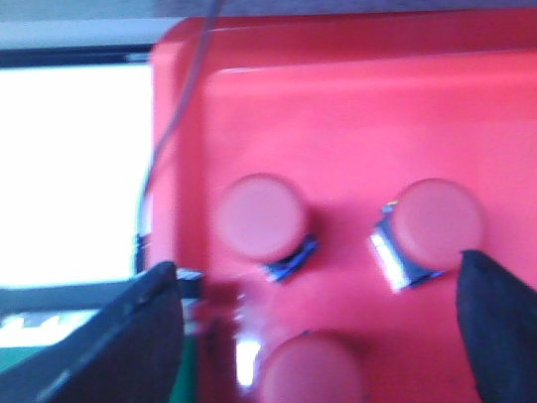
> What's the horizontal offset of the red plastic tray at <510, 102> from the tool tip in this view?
I'd say 11.6 cm to the right.
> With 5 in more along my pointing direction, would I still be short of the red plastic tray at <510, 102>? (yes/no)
Yes
